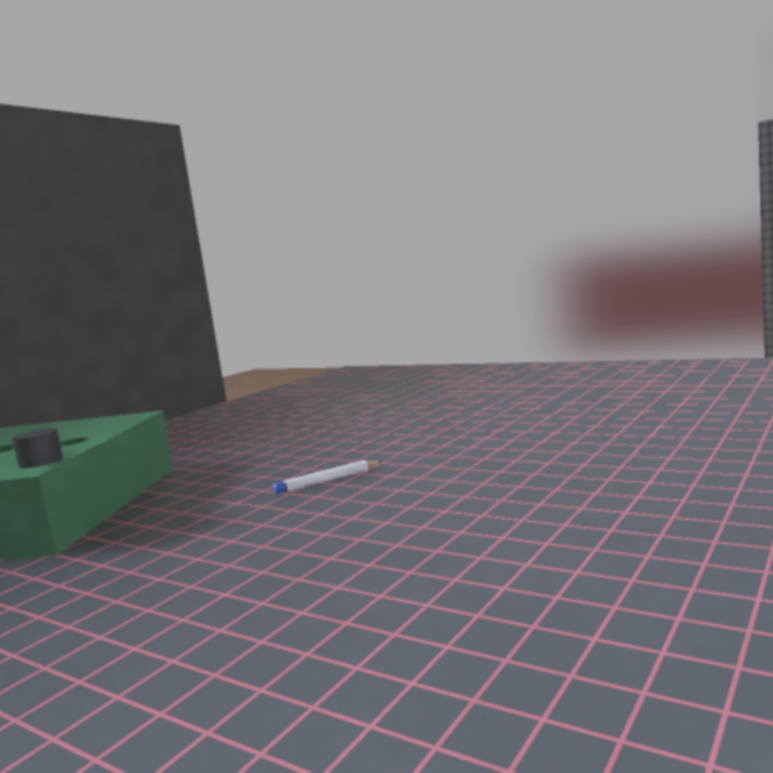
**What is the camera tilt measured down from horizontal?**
10 degrees.

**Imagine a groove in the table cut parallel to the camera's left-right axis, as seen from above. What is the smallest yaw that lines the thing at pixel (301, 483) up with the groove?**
25 degrees.

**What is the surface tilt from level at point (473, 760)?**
0 degrees.

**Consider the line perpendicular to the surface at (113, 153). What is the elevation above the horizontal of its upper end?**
0 degrees.

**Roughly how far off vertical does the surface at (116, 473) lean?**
0 degrees.

